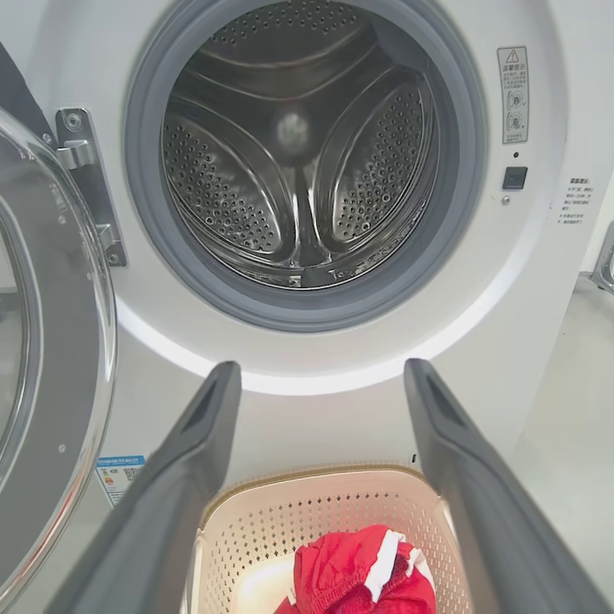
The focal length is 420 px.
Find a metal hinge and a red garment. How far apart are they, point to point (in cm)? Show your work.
Metal hinge: pixel (78, 156), depth: about 32.4 cm
Red garment: pixel (339, 561), depth: about 40.1 cm
Difference in the image plane: about 42.2 cm
Depth difference = 40.1 - 32.4 = 7.7 cm
Straight-line distance = sqrt(difference in the image plane^2 + depth difference^2) = sqrt(42.2^2 + 7.7^2) = 42.9 cm
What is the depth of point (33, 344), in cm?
26.9
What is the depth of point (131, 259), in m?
0.394
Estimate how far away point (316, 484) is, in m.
0.478
